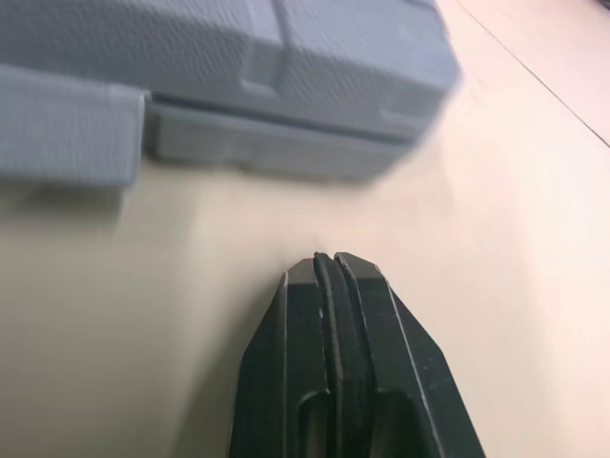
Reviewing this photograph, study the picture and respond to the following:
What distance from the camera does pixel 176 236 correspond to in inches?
3.56

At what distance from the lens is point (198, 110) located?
7.6cm

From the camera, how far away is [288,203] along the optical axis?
10.9 cm

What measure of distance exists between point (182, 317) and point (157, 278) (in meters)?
0.01

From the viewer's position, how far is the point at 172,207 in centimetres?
9.3

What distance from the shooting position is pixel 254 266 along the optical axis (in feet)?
0.31

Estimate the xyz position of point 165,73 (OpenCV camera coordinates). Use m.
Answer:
(-0.026, -0.029, 0.068)

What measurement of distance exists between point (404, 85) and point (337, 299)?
5.1 cm

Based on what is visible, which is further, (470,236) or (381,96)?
(470,236)

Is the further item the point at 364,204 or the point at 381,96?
the point at 364,204

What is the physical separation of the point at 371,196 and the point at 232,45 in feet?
0.23

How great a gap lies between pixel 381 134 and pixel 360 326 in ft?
0.17

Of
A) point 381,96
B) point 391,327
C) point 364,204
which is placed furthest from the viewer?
point 364,204

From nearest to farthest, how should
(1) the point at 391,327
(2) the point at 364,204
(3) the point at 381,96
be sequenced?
(1) the point at 391,327 → (3) the point at 381,96 → (2) the point at 364,204

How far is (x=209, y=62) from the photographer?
0.226ft

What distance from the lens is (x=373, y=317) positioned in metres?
0.07

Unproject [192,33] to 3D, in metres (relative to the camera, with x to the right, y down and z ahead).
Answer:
(-0.020, -0.034, 0.063)

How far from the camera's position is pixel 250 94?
7.8 cm

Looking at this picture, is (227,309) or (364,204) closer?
(227,309)

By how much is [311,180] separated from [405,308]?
0.06m

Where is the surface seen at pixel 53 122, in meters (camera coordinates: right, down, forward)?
(-0.042, -0.018, 0.061)

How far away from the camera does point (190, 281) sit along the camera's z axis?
8.6cm

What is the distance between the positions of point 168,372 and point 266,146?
5.4 cm
